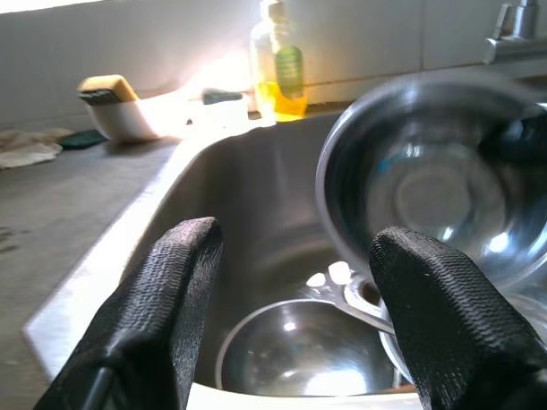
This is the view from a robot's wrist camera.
the spot at (382, 365) range from camera = 30.0cm
the smaller steel bowl located at (296, 359) range from camera = 31.8cm
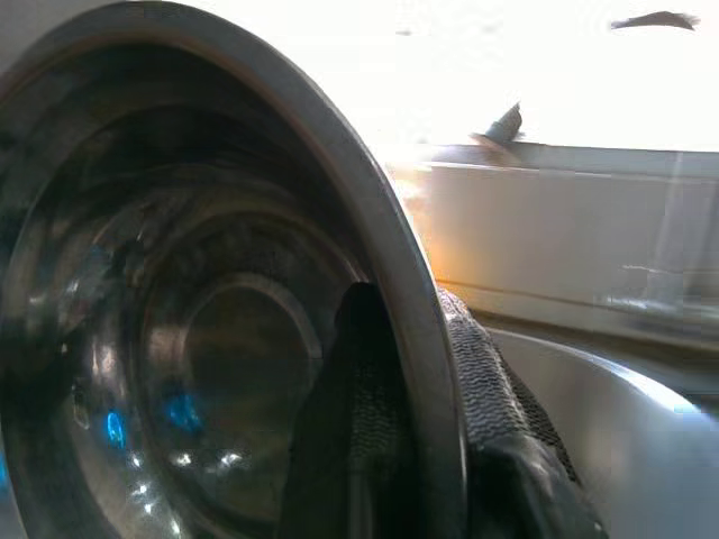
the bowl located at (190, 337) range from camera = 14.2cm
the spot at (82, 400) range from camera = 14.2cm
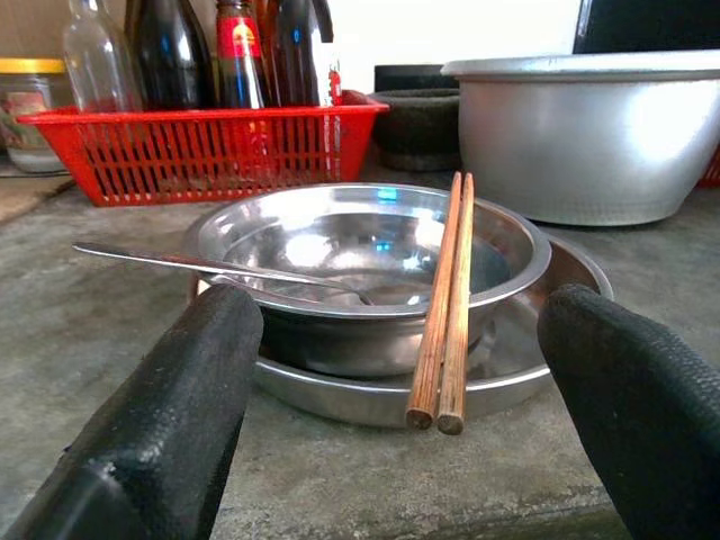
the steel bowl located at (371, 253) range from camera = 25.4cm
the spot at (496, 520) range from camera = 13.4cm
